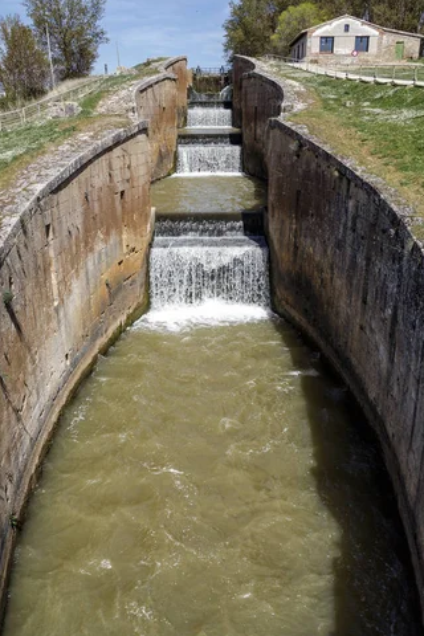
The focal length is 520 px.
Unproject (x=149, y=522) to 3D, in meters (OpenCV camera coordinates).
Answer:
(-0.93, 3.01, 7.83)

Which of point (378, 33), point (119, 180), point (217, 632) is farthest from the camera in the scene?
point (378, 33)

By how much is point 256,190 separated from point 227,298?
8075 mm

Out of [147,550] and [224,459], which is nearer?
[147,550]

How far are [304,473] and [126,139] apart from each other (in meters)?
9.63

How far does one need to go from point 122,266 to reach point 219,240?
10.3ft

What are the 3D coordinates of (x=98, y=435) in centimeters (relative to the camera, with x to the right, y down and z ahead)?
(-206, 213, 961)

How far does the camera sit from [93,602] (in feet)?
22.2

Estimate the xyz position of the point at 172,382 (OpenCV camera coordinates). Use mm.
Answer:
(-819, 1339, 11024)

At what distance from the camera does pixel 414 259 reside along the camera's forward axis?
7.32m

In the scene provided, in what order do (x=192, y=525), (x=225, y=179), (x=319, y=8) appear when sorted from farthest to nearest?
(x=319, y=8) > (x=225, y=179) > (x=192, y=525)

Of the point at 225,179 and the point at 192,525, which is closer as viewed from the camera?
the point at 192,525

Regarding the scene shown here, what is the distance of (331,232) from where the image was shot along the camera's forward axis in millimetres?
11242

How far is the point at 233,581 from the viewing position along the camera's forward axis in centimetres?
704

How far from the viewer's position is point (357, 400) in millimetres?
10068

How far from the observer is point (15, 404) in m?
7.72

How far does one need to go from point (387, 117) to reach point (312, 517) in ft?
40.5

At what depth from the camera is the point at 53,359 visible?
31.5 feet

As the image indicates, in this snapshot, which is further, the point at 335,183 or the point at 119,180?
the point at 119,180

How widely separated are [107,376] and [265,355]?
358 centimetres

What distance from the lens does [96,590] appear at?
6920 mm

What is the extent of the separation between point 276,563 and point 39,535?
11.2 feet

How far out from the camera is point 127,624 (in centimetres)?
651
